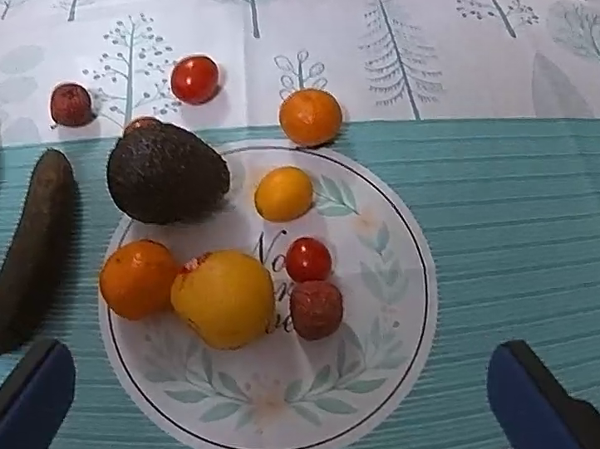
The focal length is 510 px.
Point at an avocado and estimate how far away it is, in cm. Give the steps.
Location: (164, 175)
Edge pixels: (106, 173), (228, 173)
Size in pixels = 228 - 106 = 122 px
Actual size ~ 7.0 cm
Depth = focal length * actual size / size in pixels = 510 * 7.0 / 122 = 29.3 cm
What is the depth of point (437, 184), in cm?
32.3
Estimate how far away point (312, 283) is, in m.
0.269
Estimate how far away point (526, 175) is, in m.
0.327
